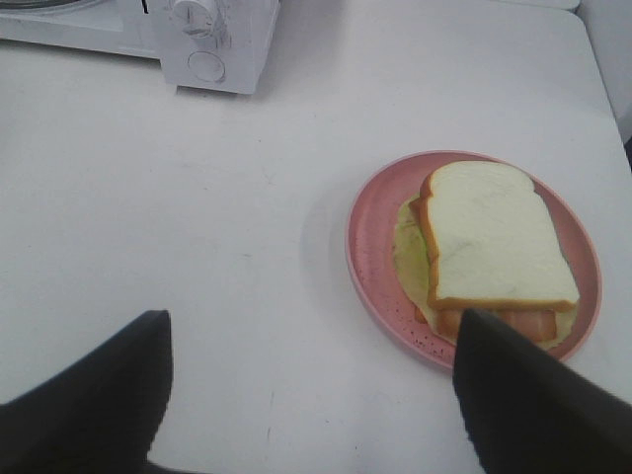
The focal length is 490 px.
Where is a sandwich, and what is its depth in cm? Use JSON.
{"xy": [477, 246], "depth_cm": 38.5}
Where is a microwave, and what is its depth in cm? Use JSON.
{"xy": [209, 43], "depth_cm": 45.8}
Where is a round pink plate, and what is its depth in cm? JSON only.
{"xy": [398, 182], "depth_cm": 45.7}
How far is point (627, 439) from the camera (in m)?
0.068
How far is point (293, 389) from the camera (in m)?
0.367
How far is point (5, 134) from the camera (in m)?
0.481
